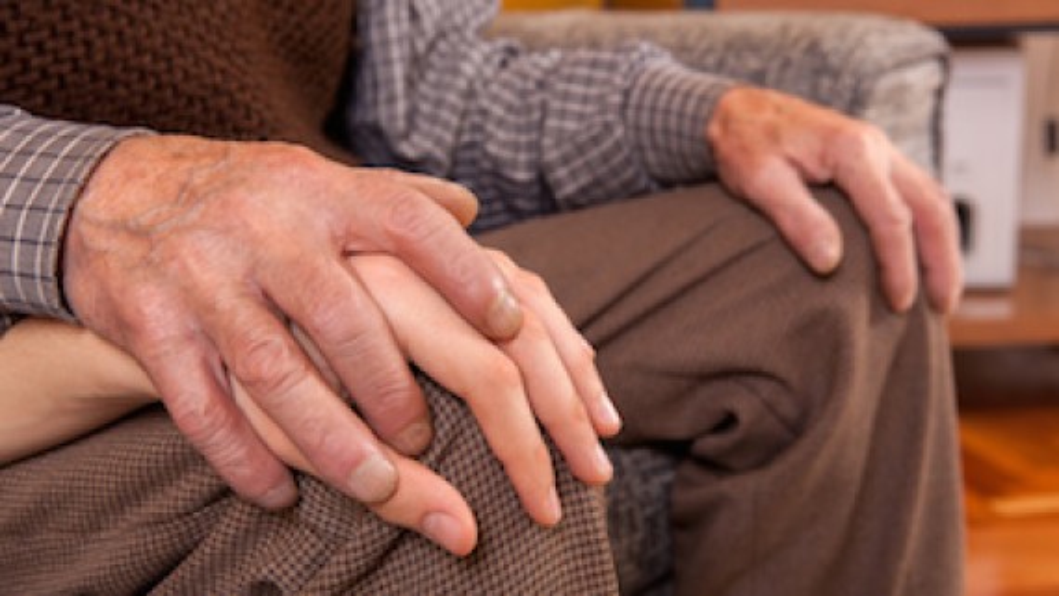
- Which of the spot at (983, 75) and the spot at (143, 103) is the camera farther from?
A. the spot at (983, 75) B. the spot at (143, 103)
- A
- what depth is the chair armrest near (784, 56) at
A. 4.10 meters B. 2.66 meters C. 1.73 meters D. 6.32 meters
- C
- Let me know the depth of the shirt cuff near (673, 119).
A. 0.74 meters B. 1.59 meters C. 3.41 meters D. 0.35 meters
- B
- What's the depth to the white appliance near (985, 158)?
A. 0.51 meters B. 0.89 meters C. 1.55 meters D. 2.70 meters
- D
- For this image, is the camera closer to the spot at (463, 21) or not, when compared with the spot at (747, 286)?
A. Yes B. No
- B
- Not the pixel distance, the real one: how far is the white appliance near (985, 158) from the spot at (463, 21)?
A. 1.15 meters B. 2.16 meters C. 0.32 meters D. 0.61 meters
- A
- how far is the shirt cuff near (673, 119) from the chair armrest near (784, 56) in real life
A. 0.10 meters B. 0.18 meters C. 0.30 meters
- B
